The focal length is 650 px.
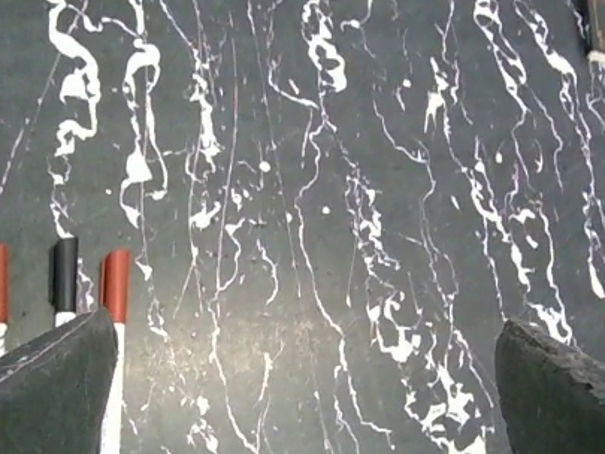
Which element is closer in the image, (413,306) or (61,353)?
(61,353)

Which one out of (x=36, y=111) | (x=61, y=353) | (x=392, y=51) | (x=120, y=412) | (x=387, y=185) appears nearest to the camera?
(x=61, y=353)

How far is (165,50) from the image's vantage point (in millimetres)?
417

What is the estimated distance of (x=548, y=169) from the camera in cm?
50.6

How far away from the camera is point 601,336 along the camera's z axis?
0.48 metres

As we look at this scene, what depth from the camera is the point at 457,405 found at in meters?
0.42

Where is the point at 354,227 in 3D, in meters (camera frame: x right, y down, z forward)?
(0.035, 0.001, 0.429)

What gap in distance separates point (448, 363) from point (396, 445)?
66 mm

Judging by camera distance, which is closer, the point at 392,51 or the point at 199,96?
the point at 199,96

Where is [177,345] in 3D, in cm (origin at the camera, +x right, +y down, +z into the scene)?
(-7.1, 6.8, 36.5)

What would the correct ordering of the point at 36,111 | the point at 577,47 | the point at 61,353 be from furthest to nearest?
the point at 577,47, the point at 36,111, the point at 61,353

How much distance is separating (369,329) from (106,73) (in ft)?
0.74

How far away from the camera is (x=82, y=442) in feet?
0.42

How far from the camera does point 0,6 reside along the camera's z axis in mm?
387

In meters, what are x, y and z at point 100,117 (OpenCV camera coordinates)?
(-0.120, -0.065, 0.389)

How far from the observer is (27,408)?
0.10m

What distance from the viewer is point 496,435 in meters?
0.42

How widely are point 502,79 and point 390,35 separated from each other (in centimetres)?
10.2

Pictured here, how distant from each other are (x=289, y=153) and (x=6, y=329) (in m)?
0.20

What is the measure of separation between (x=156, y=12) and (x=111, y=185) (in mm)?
124

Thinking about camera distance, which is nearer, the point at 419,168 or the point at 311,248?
the point at 311,248

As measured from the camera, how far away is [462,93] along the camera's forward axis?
49.7 cm

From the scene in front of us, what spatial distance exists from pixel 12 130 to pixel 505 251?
33.5 centimetres
